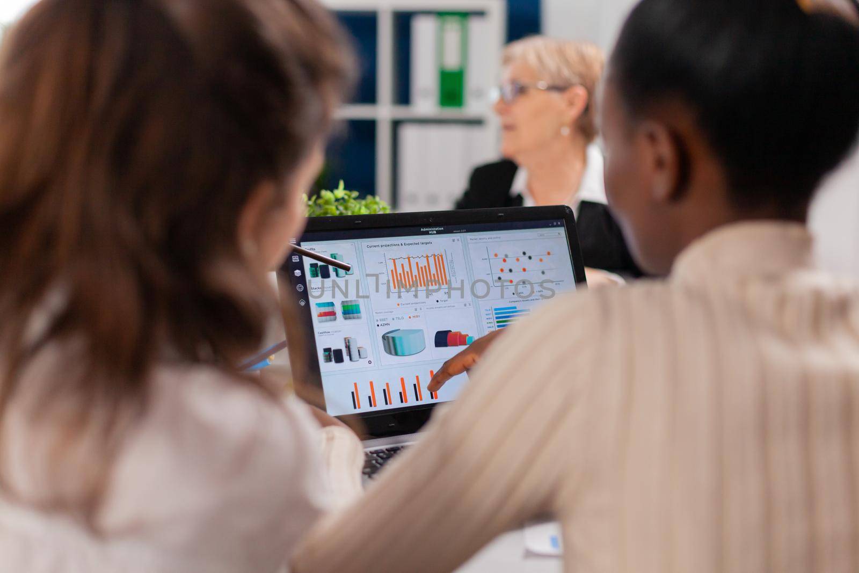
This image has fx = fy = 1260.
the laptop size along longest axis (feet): 1.3
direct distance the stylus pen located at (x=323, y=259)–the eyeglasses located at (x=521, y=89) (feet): 3.2
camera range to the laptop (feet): 5.2
